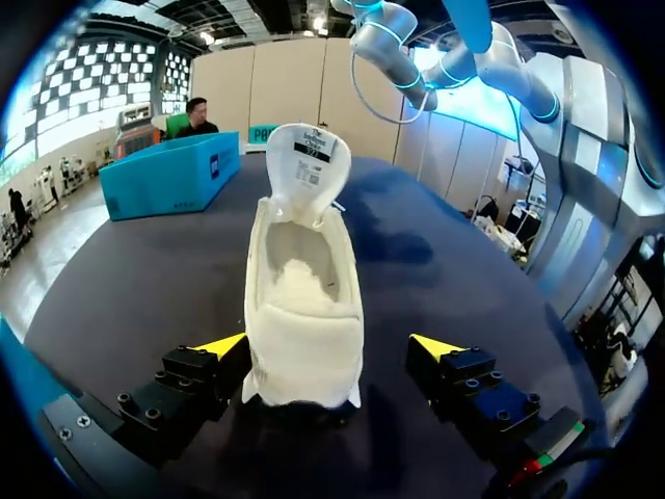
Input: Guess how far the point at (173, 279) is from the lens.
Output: ~23.3 centimetres
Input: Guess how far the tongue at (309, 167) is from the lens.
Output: ~17.8 centimetres
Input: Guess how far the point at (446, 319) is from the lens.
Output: ~22.7 centimetres
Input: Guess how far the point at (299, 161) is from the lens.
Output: ~17.6 centimetres
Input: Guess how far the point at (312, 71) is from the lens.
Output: ~162.3 centimetres
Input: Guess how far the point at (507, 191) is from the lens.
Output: ~203.4 centimetres
